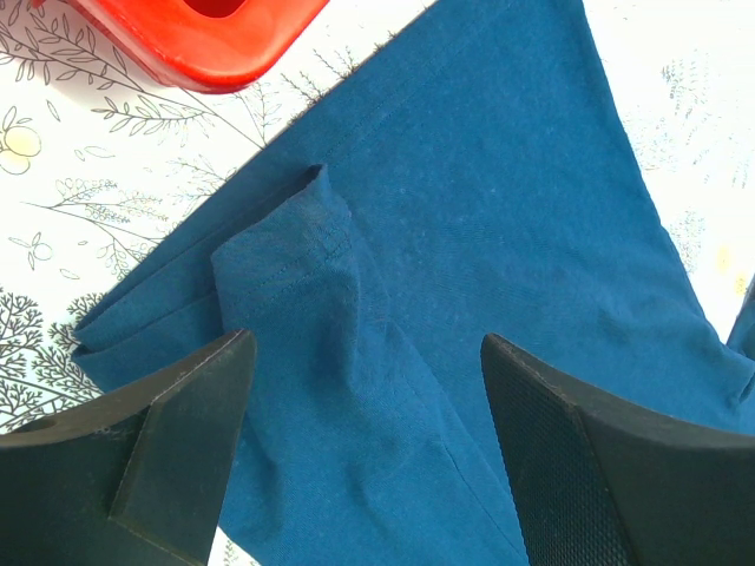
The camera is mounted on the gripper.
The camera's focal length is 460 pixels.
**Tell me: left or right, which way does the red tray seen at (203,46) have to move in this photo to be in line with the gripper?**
Right.

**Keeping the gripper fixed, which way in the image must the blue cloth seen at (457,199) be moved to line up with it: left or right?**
Left.

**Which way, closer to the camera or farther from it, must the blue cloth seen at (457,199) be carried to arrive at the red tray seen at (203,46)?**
Closer.

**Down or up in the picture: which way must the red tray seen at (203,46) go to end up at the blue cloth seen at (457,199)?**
Down.

